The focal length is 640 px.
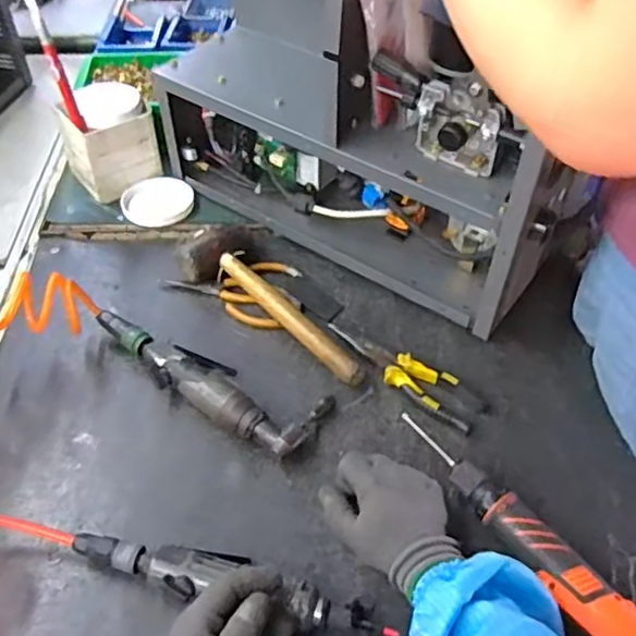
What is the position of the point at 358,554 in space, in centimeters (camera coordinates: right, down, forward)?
(3.6, 21.1, 57.2)

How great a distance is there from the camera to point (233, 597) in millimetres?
502

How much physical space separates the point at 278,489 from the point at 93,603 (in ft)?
0.636

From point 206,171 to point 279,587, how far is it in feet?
2.052

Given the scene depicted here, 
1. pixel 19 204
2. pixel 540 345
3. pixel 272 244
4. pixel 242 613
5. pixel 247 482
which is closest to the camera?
pixel 242 613

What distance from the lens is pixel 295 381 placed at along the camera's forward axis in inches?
28.96

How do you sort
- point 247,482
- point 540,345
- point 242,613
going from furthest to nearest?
point 540,345 → point 247,482 → point 242,613

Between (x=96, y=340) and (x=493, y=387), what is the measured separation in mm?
467

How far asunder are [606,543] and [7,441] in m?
0.608

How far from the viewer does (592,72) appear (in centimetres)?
33.5

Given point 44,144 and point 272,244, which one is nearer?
point 272,244

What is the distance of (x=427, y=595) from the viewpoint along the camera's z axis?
19.71 inches

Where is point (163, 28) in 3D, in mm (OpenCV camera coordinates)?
(-281, -528, 1174)

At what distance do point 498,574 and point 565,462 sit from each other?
204mm

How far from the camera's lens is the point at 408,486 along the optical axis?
58.8cm

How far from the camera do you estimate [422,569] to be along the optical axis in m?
0.542

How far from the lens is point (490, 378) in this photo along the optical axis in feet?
2.376

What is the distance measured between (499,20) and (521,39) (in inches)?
1.02

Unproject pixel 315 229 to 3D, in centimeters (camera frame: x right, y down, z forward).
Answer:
(-0.4, -12.3, 88.8)

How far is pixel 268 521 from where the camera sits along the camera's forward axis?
622mm

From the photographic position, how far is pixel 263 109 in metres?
0.777

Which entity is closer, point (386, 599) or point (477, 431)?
point (386, 599)

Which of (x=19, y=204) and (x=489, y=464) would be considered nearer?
(x=489, y=464)
